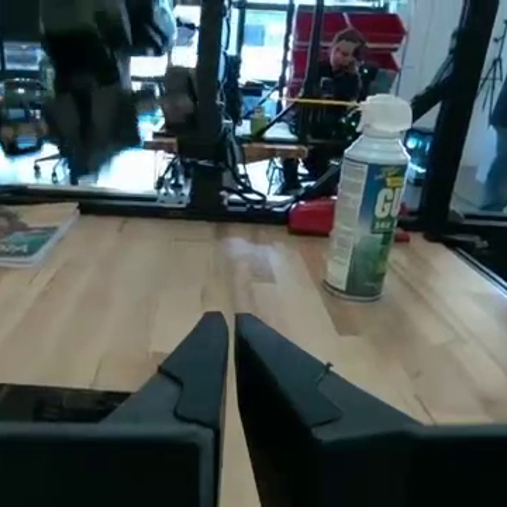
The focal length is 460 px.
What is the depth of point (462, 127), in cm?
65.8
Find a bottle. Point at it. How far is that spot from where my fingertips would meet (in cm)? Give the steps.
Where the fingertips would meet: at (233, 337), depth ~ 11.0 cm
Bottle: at (376, 157), depth ~ 43.9 cm
Forward = object depth - fingertip depth = 43.9 - 11.0 = 32.9 cm
Right of the fingertips ~ 16.9 cm
Down from the fingertips ~ -11.6 cm
Distance = sqrt(forward**2 + right**2 + down**2) = sqrt(32.9**2 + 16.9**2 + (-11.6)**2) = 38.8 cm
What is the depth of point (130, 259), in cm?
57.6
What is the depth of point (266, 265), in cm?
57.3
